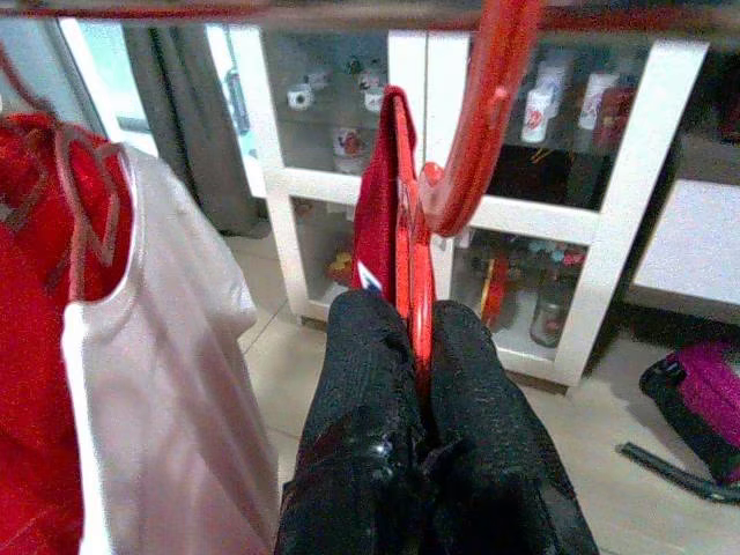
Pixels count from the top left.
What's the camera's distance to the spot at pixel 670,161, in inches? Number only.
27.0
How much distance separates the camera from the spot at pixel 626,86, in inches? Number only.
26.1
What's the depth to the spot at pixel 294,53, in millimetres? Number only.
865
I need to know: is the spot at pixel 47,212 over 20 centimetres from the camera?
yes
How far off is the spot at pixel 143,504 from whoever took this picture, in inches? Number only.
9.5
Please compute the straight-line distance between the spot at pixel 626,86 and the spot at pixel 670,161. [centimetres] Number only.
12.9
